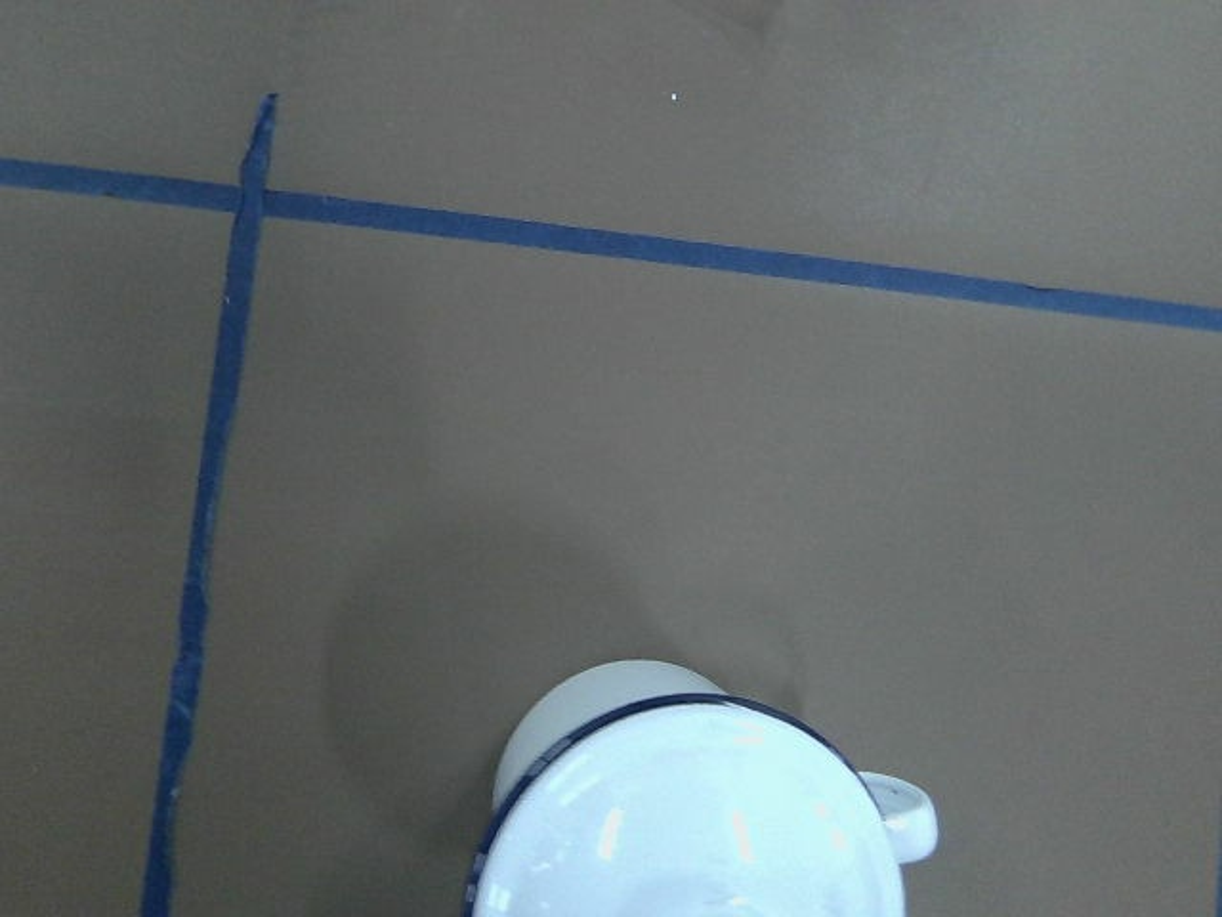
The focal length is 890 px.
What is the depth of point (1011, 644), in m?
0.338
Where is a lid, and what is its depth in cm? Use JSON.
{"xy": [707, 807], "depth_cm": 21.5}
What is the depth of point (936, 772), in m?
0.331
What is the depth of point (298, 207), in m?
0.315
